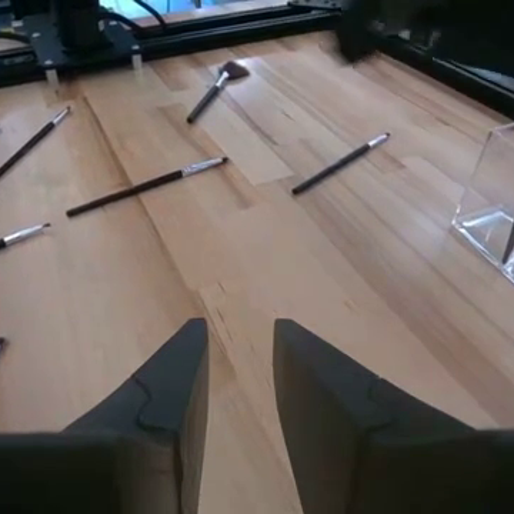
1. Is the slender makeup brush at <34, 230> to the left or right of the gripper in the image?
Left.
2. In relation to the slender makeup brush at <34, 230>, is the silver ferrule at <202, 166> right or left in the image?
Right.
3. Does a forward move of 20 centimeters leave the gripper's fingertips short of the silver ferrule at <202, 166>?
Yes.
